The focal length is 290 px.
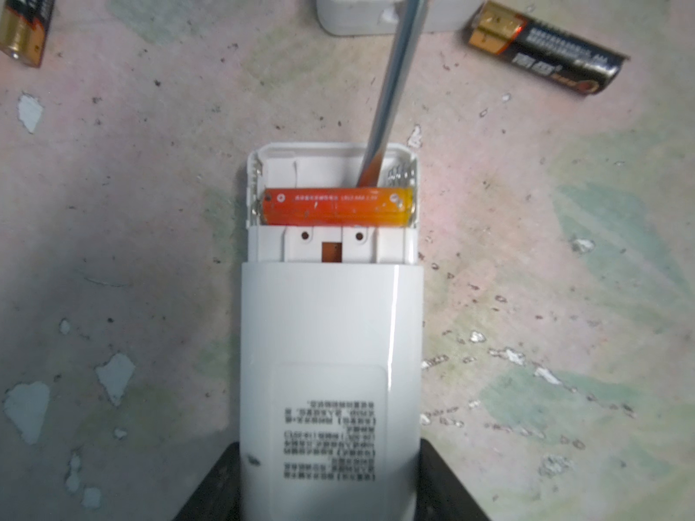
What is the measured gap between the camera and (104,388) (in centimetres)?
9.5

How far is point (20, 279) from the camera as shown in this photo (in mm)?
97

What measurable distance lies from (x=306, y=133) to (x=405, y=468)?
10.2cm

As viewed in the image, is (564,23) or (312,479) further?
(564,23)

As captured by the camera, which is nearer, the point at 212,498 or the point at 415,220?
the point at 212,498

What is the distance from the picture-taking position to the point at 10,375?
9.5cm

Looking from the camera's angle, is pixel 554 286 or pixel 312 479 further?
pixel 554 286

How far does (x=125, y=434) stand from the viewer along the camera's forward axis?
94mm

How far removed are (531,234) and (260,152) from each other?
91 millimetres

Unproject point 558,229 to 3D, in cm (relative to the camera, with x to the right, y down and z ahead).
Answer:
(6.8, -0.9, 10.2)

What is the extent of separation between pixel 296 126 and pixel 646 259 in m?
0.121

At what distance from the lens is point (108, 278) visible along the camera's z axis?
98mm

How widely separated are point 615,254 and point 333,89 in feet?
0.346

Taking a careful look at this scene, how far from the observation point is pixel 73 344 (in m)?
0.096

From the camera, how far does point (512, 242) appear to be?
101mm

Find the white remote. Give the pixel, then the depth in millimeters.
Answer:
(332, 344), 80 millimeters

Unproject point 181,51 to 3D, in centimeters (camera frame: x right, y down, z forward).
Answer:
(-5.9, -6.8, 10.4)

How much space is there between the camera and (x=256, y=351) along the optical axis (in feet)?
0.260
